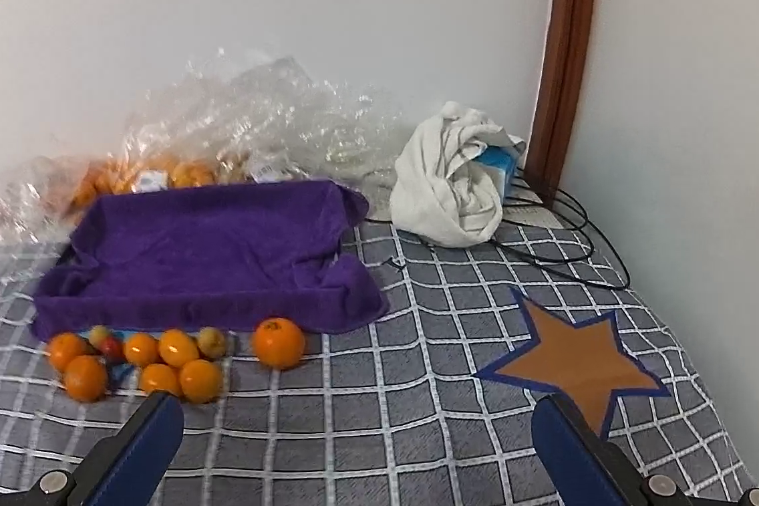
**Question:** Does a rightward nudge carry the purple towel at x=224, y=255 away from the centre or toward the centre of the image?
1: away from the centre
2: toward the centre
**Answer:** 2

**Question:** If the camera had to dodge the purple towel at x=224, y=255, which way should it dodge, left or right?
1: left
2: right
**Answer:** 2

